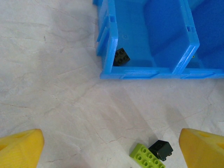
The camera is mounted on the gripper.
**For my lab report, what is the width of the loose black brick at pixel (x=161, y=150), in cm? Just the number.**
4

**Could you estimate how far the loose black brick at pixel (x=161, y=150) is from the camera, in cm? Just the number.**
25

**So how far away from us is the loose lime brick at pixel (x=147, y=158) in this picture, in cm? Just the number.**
25

